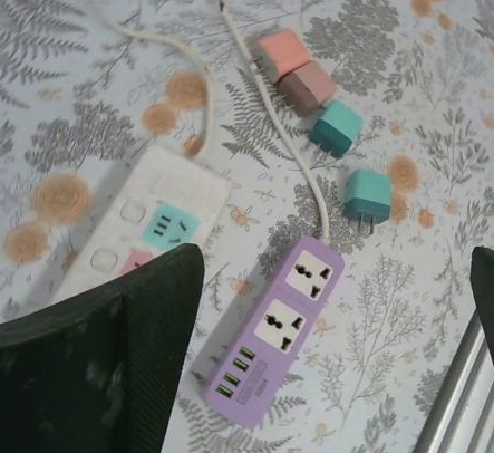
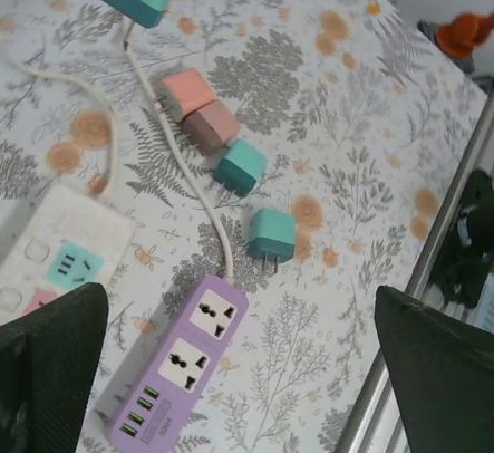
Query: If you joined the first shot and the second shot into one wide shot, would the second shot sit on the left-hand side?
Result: no
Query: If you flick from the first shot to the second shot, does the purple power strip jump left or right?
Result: left
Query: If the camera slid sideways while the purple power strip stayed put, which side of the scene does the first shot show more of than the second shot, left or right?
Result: left
